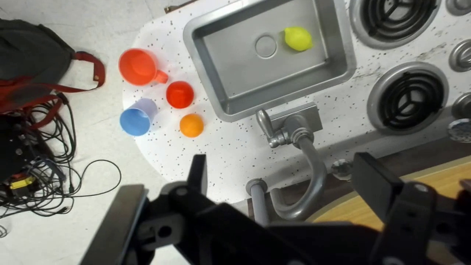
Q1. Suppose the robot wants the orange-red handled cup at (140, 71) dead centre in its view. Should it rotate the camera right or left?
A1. left

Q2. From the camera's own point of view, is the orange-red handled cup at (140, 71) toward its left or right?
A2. left

